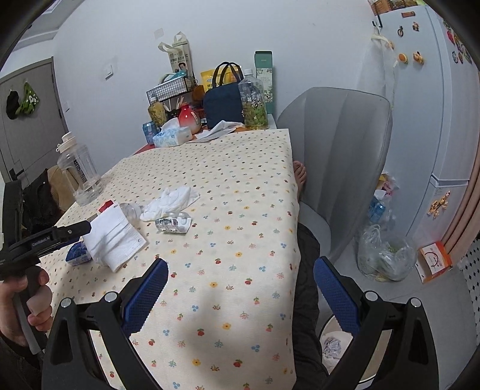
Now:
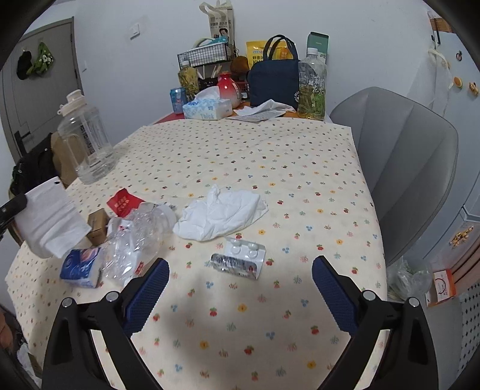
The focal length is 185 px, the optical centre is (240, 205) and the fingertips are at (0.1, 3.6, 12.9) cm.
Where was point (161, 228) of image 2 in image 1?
[131, 217]
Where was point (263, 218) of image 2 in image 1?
[195, 202]
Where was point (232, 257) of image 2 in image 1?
[165, 219]
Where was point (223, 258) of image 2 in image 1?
[161, 221]
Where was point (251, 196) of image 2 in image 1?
[185, 188]
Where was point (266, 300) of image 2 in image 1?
[188, 245]
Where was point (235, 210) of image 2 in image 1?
[175, 198]
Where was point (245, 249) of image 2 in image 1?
[180, 219]
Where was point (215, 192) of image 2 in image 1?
[165, 192]
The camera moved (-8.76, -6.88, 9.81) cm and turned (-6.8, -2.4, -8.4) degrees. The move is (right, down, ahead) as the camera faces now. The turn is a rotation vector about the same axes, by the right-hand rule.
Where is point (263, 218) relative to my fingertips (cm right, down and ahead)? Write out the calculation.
Match in image 1: (195, 202)
Lens distortion: small
With the camera's turn undone = (195, 202) rotated by (6.8, 2.4, 8.4) degrees = (205, 174)
Disparity in x = 205 - 263 = -58 px
Pixels from centre = 205 - 240 = -35 px
Depth = (focal length * move right - pixels from centre * move ahead) / disparity = (185 * (-8.76) - (-35) * 9.81) / (-58) = (-1620.6 - (-343.35)) / (-58) = -1277.25 / (-58) = 22.0 cm
Right of the camera: about 2.9 cm
Down from the camera: about 1.6 cm
From the fingertips = (right, down, depth) - fingertips = (2.9, 1.6, 22.0) - (0.1, 3.6, 12.9) = (2.8, -2.0, 9.1) cm
Would closing now pinch that exact spot? no
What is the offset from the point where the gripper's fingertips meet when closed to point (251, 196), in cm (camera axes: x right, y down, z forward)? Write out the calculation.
Match in image 1: (185, 188)
Lens distortion: small
With the camera's turn undone = (185, 188) rotated by (6.8, 2.4, 8.4) degrees = (197, 158)
Disparity in x = 197 - 251 = -54 px
Pixels from centre = 197 - 240 = -43 px
Depth = (focal length * move right - pixels from centre * move ahead) / disparity = (185 * (-8.76) - (-43) * 9.81) / (-54) = (-1620.6 - (-421.83)) / (-54) = -1198.77 / (-54) = 22.2 cm
Right of the camera = (x - centre x) * depth / focal length = (251 - 240) * 22.2 / 185 = 1.3 cm
Down from the camera = (y - centre y) * depth / focal length = (196 - 205) * 22.2 / 185 = -1.1 cm
From the fingertips = (right, down, depth) - fingertips = (1.3, -1.1, 22.2) - (0.1, 3.6, 12.9) = (1.2, -4.7, 9.3) cm
Would closing now pinch that exact spot? no
